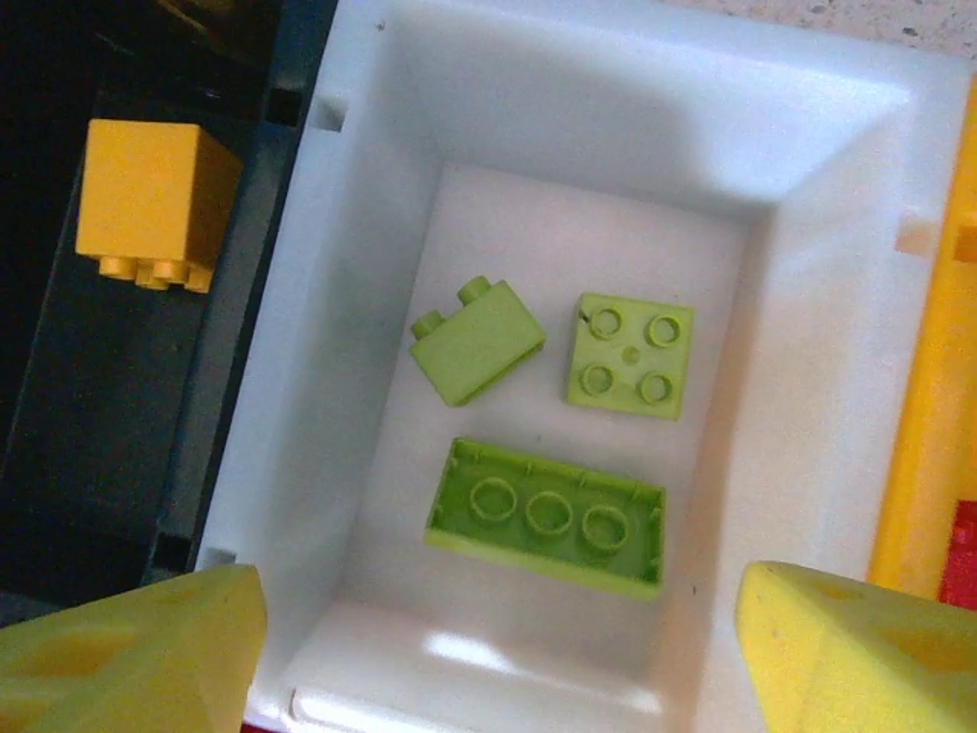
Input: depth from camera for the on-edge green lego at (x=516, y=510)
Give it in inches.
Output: approximately 6.3 inches
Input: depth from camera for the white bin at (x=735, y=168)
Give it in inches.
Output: approximately 6.0 inches
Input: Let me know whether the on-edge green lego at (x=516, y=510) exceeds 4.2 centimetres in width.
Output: no
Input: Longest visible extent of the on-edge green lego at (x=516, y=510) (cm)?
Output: approximately 6.1 centimetres
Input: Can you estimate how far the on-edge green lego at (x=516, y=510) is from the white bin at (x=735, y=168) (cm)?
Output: approximately 10.5 centimetres
